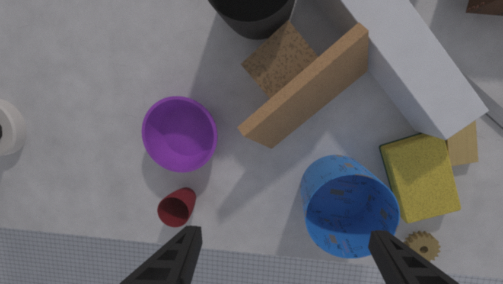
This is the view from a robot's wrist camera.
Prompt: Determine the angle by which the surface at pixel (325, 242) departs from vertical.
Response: 1 degree.

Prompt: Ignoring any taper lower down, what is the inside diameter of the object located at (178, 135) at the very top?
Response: 0.10 m.

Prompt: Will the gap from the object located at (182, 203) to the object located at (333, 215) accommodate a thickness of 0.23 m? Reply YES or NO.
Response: NO.

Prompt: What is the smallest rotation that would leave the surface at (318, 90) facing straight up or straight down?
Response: 63 degrees.

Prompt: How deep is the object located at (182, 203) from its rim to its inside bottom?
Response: 0.05 m.

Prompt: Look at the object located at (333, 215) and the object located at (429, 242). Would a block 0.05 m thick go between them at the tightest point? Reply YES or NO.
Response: YES.

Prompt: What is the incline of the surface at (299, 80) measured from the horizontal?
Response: 27 degrees.

